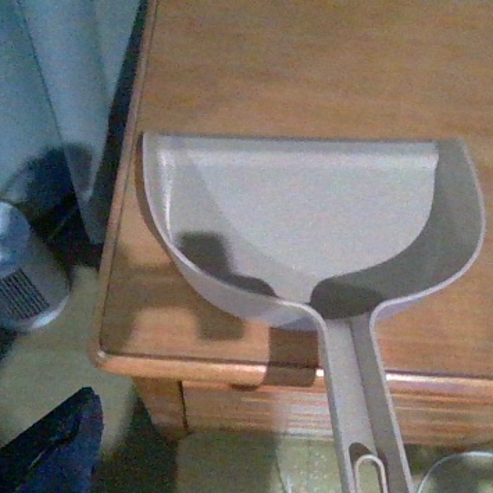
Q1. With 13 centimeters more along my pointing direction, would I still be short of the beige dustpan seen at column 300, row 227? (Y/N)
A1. Y

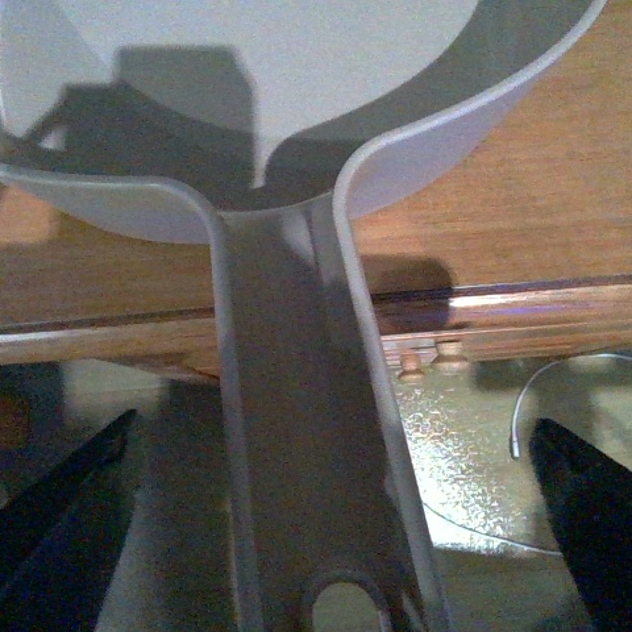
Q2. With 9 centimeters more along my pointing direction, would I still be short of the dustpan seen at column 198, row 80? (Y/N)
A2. Y

